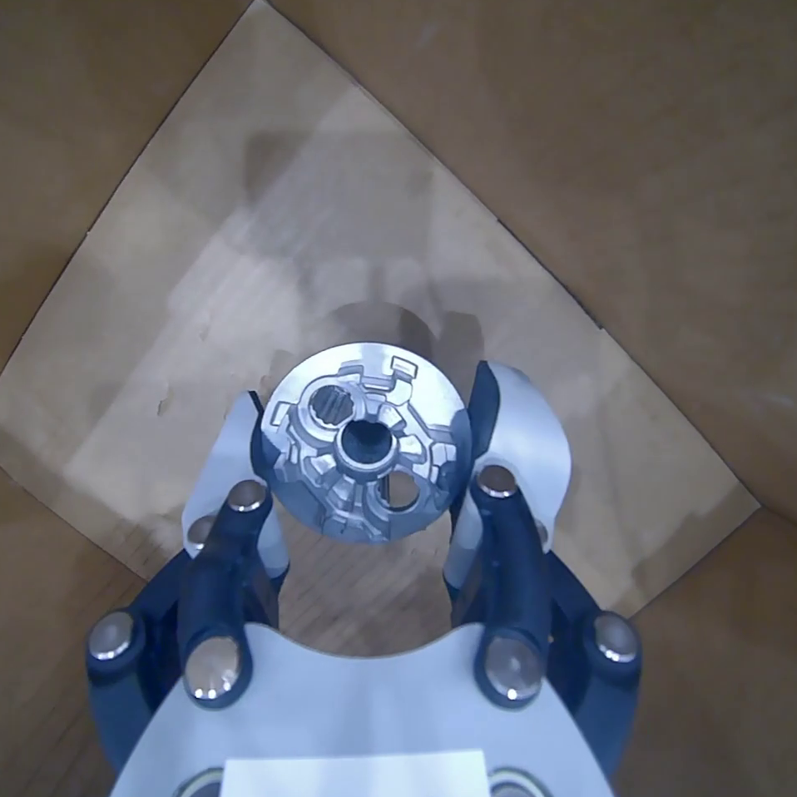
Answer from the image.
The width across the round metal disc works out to 2 inches.
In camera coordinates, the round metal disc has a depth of 4 inches.
